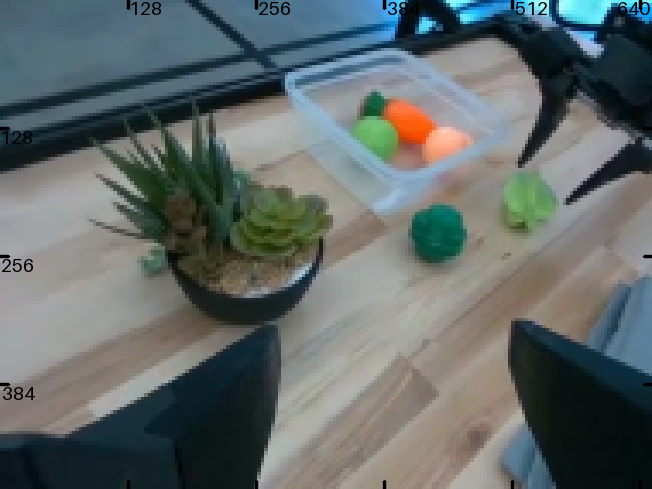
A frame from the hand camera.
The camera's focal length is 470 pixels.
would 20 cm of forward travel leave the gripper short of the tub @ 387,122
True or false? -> true
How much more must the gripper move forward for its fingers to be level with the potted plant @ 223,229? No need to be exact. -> Estimated 17 cm.
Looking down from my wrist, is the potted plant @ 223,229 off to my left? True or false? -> true
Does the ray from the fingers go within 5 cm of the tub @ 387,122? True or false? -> true
